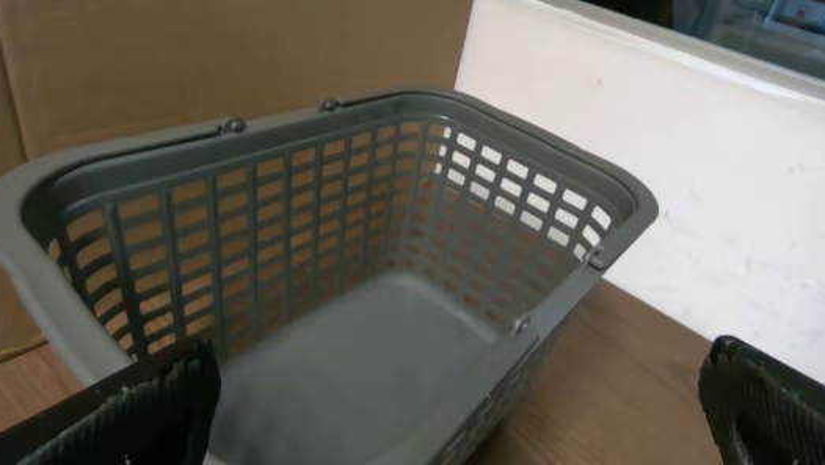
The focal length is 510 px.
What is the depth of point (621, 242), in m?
0.380
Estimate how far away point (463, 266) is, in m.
0.621
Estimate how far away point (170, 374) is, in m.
0.081
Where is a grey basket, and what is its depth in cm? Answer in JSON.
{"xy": [378, 236], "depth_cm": 62.3}
